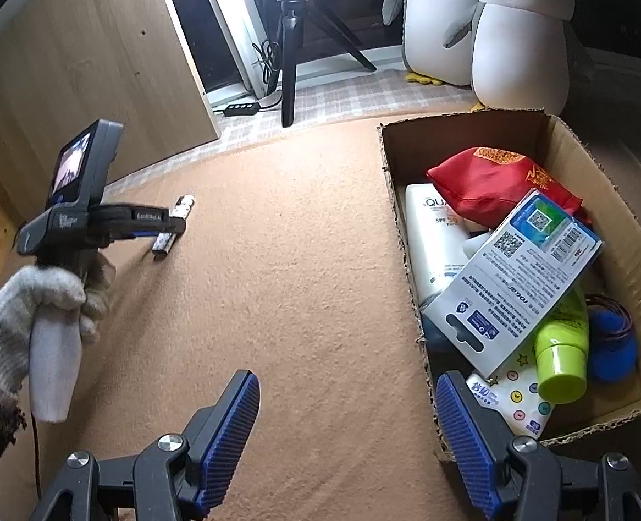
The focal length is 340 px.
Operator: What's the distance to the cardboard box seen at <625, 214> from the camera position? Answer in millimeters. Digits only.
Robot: 167
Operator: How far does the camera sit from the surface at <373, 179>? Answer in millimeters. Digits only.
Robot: 329
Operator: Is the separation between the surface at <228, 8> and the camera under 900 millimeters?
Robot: yep
